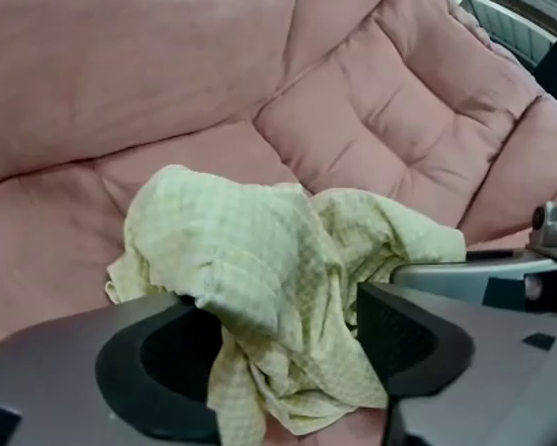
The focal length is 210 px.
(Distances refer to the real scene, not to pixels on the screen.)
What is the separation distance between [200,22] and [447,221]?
1.261 feet

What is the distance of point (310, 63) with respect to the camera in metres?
0.24

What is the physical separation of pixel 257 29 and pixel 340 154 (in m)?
0.19

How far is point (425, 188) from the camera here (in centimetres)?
26.4

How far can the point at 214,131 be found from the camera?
224mm

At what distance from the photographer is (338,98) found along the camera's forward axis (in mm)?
257

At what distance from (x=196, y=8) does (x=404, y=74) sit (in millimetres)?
311

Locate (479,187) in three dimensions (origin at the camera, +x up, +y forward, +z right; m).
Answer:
(0.042, 0.239, 0.315)

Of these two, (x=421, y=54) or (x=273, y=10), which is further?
(x=421, y=54)

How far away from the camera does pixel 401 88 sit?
0.812 ft

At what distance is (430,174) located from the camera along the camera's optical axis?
26.3 cm

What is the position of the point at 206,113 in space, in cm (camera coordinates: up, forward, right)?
(11.5, 19.6, -7.9)

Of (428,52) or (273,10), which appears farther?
(428,52)

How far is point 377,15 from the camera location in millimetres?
211

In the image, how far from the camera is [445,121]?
25.0cm

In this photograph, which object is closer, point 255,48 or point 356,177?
point 255,48

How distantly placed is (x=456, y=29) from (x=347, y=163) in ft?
1.03
